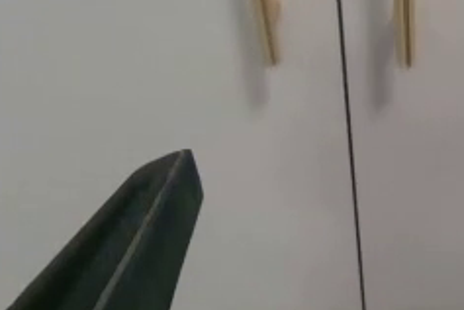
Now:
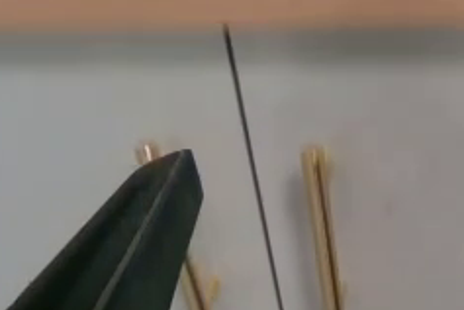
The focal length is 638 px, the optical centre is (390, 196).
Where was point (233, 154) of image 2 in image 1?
out of view
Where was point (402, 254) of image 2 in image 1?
out of view
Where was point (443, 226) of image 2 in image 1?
out of view
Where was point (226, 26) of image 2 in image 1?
out of view
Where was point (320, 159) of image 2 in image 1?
out of view
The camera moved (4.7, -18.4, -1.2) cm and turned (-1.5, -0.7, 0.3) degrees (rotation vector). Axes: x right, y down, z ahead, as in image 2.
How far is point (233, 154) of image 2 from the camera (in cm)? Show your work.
Same point in image 1: out of view, so can't triangulate
Depth ≈ 31.5 cm
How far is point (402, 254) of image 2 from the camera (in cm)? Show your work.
Same point in image 1: out of view, so can't triangulate
Depth ≈ 36.3 cm
